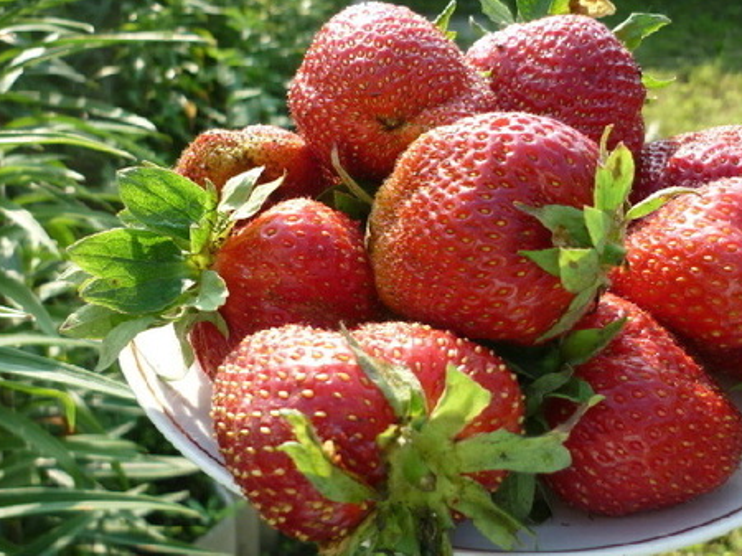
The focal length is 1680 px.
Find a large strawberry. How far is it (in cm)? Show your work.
Location: (488, 228)
Opposite edges: (386, 304), (594, 149)
Apparent size = √((594 − 386)² + (304 − 149)²) = 259 px
Physical size ≈ 5.0 cm
Depth = focal length × physical size ÷ apparent size = 1680 × 5.0 ÷ 259 = 32.4 cm
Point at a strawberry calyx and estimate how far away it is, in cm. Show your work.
Location: (159, 256)
Opposite edges: (86, 337), (258, 167)
Apparent size = √((258 − 86)² + (337 − 167)²) = 242 px
Physical size ≈ 4.8 cm
Depth = focal length × physical size ÷ apparent size = 1680 × 4.8 ÷ 242 = 33.3 cm
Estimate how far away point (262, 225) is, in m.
0.342
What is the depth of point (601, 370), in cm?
33.1
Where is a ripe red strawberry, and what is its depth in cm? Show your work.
Location: (361, 431)
Opposite edges: (216, 428), (549, 447)
Apparent size = √((549 − 216)² + (447 − 428)²) = 334 px
Physical size ≈ 6.0 cm
Depth = focal length × physical size ÷ apparent size = 1680 × 6.0 ÷ 334 = 30.2 cm
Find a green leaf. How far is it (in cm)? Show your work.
Location: (129, 256)
Opposite edges: (66, 249), (183, 261)
Apparent size = √((183 − 66)² + (261 − 249)²) = 118 px
Physical size ≈ 2.3 cm
Depth = focal length × physical size ÷ apparent size = 1680 × 2.3 ÷ 118 = 32.7 cm
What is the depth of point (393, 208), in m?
0.335
